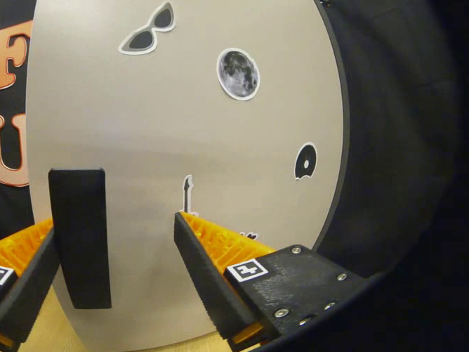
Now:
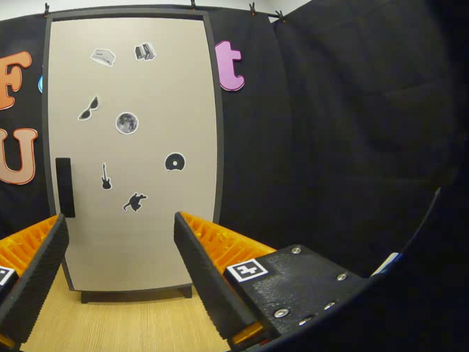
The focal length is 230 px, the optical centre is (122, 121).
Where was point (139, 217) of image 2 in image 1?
hidden
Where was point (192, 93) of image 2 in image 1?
[299, 41]
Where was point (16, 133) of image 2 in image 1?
[15, 120]
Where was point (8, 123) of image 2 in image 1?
[6, 107]
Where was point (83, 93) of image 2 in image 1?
[115, 26]
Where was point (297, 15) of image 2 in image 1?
out of view
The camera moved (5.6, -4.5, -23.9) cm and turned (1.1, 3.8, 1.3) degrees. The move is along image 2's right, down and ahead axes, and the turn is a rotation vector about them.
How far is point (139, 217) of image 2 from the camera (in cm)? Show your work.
Same point in image 1: hidden, so can't triangulate
Depth ≈ 45.2 cm
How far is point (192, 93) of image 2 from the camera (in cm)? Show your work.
Same point in image 1: (299, 41)
Lens distortion: too large to triangulate
Depth ≈ 45.6 cm
